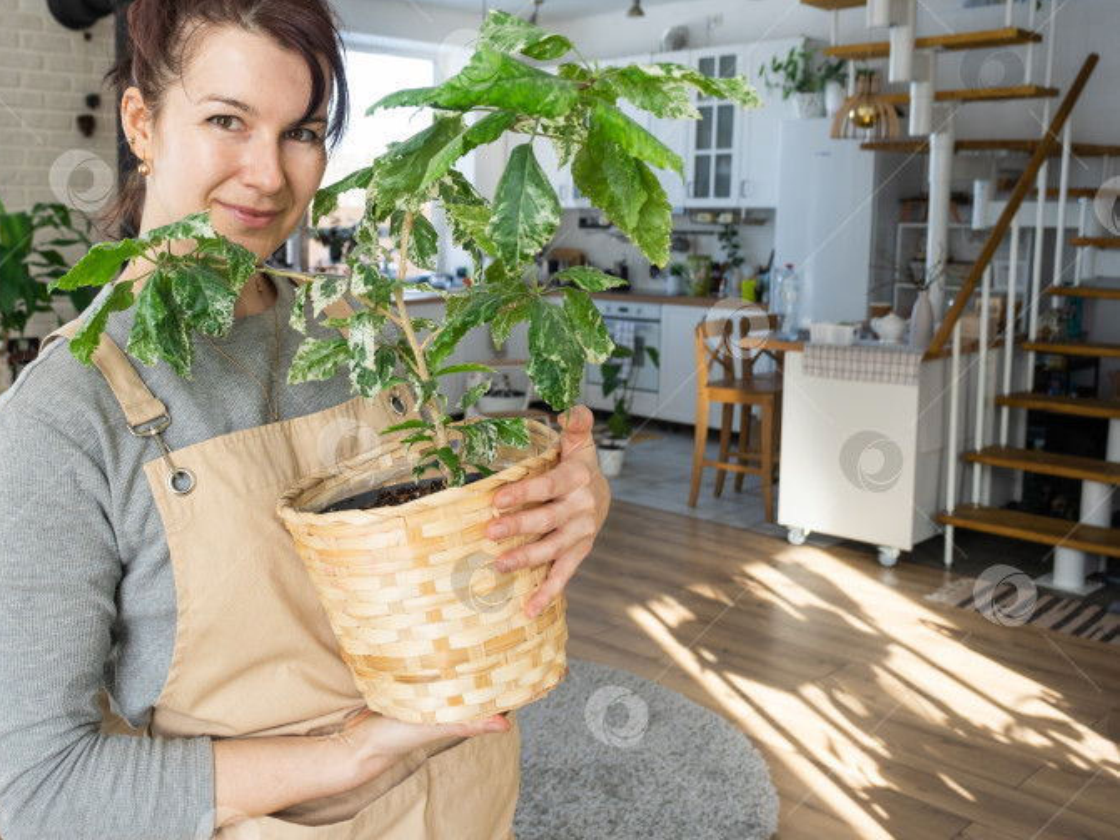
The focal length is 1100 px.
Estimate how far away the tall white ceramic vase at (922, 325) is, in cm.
460.2
